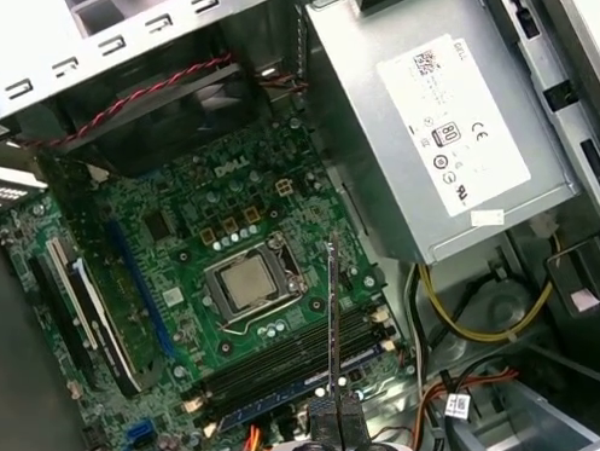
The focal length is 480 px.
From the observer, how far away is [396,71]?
222 mm

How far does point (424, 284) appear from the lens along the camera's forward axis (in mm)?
339

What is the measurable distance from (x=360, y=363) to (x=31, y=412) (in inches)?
8.72

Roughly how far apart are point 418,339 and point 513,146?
0.180 m

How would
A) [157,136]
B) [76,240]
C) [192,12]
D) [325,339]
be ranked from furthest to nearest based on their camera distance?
[325,339] > [76,240] > [157,136] > [192,12]

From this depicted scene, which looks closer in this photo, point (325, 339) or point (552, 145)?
point (552, 145)

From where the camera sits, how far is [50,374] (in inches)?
13.69

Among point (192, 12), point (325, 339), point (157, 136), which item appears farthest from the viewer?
point (325, 339)

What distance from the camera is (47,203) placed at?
1.190ft

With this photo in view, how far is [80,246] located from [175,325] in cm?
10.0

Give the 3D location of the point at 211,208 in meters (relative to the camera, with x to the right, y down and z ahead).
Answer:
(-0.066, -0.013, 0.361)

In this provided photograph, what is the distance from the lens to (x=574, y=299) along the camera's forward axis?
0.223 meters

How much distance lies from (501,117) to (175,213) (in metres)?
0.238

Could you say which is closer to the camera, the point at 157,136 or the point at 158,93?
the point at 158,93

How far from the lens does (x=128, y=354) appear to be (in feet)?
0.941

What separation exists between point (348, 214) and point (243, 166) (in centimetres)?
8.7

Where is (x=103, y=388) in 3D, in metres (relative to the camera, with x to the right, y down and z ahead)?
(-0.146, 0.121, 0.355)

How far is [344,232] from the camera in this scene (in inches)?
14.26

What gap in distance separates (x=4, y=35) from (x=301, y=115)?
24.4 cm

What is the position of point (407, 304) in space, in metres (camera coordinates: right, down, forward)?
(0.080, 0.058, 0.355)

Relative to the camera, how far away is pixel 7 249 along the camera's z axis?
14.21 inches

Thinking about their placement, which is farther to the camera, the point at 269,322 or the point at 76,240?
the point at 269,322

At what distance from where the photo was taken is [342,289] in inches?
14.13
